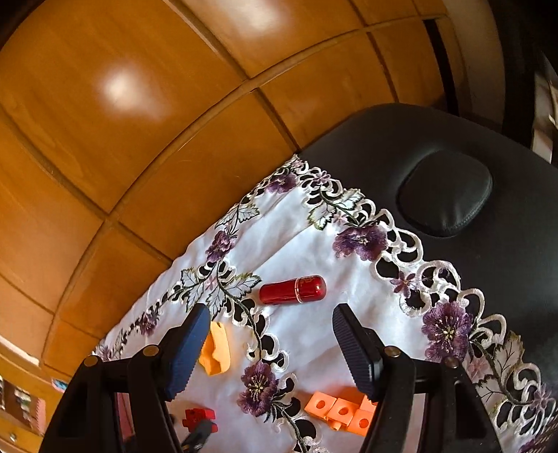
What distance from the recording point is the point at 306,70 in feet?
1.288

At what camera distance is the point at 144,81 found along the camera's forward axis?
0.278m

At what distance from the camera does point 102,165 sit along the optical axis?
0.308 metres

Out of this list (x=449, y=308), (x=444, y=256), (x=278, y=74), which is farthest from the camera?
(x=278, y=74)

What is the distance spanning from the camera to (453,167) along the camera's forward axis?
220mm

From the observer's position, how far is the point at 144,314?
1.179 feet

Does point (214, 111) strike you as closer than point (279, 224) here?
No

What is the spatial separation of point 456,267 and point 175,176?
0.453 meters

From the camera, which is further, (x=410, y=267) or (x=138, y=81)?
(x=138, y=81)

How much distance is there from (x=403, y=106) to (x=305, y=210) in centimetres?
31.8

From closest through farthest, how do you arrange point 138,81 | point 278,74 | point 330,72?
point 138,81 → point 278,74 → point 330,72

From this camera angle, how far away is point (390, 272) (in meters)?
0.194

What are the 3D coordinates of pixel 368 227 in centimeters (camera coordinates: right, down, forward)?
(10.1, 0.0, 23.6)

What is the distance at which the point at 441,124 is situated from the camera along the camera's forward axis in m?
0.275

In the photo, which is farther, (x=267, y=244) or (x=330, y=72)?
(x=330, y=72)

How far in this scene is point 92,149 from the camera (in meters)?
0.283

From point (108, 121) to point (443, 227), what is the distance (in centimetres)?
52.2

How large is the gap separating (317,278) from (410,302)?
3.68 inches

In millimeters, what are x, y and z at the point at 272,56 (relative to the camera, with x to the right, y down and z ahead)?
(-9, -347, 353)

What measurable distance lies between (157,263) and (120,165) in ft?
0.779

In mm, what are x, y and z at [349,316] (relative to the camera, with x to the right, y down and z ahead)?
(34, 42, 94)

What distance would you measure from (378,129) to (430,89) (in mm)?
550

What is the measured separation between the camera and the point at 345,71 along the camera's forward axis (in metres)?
0.425
